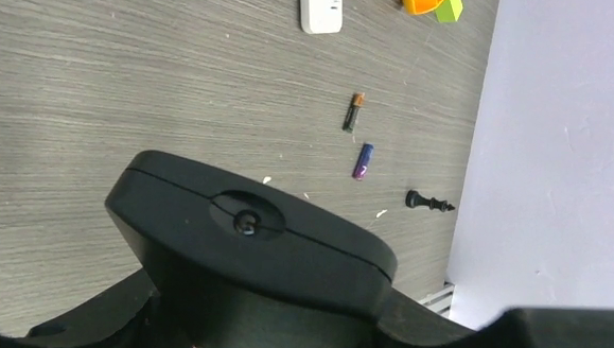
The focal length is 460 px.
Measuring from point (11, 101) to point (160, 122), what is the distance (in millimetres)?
99

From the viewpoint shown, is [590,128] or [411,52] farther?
[590,128]

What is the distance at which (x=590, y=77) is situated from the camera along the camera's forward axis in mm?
737

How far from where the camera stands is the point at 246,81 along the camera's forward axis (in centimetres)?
37.7

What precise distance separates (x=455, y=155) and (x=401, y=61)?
260mm

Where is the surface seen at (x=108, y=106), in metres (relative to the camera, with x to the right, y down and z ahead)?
(-0.128, -0.043, 0.284)

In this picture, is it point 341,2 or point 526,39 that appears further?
point 526,39

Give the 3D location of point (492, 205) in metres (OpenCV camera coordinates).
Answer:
(0.315, 0.054, 0.815)

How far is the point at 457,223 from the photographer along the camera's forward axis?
2.767 feet

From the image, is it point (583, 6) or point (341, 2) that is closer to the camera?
point (341, 2)

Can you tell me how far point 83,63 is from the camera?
267mm

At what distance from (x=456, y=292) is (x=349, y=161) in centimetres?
45.7

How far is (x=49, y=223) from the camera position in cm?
26.5

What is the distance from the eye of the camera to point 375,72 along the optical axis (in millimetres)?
532

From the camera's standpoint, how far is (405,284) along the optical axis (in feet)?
2.321

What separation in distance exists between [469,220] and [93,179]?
2.298ft

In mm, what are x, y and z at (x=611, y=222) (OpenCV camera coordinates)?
(452, 73, 723)

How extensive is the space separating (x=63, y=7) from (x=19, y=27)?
2.8 cm

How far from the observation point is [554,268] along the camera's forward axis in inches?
30.06

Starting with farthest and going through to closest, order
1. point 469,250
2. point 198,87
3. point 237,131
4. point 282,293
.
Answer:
point 469,250, point 237,131, point 198,87, point 282,293

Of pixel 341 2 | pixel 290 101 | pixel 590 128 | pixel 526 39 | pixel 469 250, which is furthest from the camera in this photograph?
pixel 469 250

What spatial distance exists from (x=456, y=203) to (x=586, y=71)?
27.7cm

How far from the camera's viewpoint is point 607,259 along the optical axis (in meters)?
0.726
